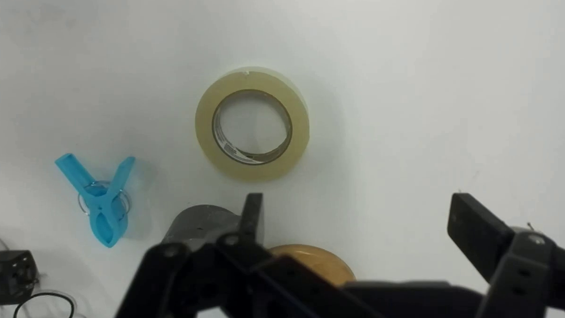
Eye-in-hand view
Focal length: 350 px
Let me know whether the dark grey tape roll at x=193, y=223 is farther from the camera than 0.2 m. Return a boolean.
True
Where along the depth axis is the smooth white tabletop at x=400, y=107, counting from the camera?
0.345 m.
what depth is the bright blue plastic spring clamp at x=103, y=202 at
0.396 m.
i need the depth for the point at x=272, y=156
0.365 m.
